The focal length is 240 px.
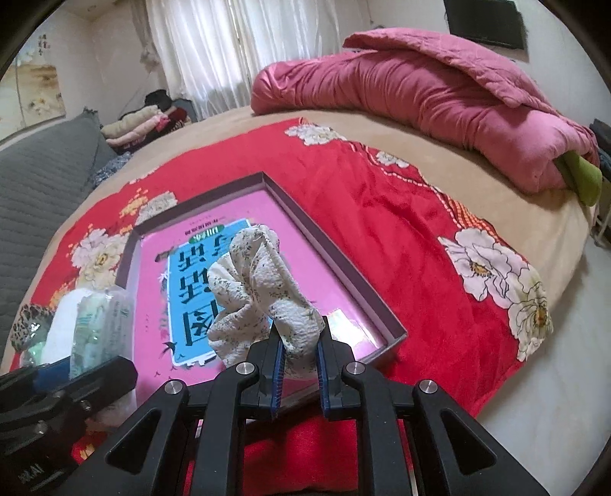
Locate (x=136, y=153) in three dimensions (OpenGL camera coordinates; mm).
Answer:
(-1159, 762, -1228)

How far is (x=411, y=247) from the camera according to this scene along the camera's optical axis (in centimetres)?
21.0

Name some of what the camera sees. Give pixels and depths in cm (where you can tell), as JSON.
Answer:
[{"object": "grey couch", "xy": [42, 176]}, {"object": "scrunched flowery cloth", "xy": [260, 290], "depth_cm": 10.1}, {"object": "tan bed", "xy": [497, 183], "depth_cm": 28.2}, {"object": "bright red blanket", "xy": [382, 214], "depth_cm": 25.5}]

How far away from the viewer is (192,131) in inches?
43.26

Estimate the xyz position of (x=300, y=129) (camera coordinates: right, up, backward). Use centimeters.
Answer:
(-0.3, 36.5, -57.8)

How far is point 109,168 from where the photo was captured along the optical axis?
101.9 centimetres

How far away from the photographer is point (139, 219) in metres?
0.400

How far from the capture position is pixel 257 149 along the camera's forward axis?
51.3cm

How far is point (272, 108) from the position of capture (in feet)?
2.994

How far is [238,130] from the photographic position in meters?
0.778

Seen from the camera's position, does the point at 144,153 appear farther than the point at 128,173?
Yes

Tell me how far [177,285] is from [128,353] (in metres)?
0.145

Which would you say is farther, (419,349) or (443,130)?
(443,130)

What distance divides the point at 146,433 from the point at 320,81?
40.23 inches

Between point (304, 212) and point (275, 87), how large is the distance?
0.928 meters

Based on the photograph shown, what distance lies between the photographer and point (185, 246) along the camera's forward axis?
0.911 feet

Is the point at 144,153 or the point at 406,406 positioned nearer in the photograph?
the point at 406,406

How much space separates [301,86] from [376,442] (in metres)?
1.080
